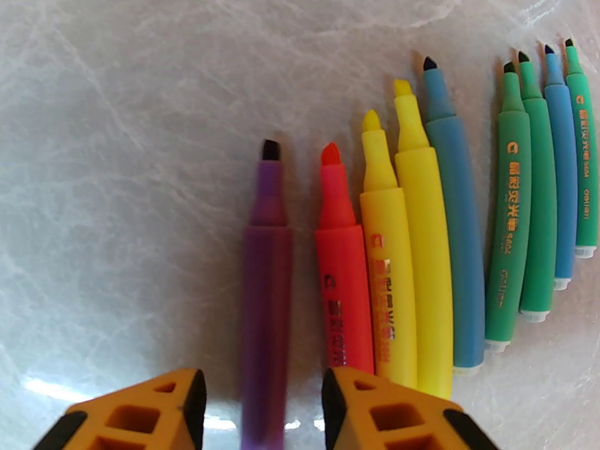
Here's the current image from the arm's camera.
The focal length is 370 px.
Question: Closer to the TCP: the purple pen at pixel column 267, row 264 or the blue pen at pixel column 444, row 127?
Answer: the purple pen

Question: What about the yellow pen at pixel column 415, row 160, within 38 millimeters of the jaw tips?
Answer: no

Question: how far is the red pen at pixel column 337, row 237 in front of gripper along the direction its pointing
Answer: ~31 millimeters

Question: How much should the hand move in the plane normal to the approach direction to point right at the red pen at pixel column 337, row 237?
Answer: right by 22 millimeters, then up by 24 millimeters

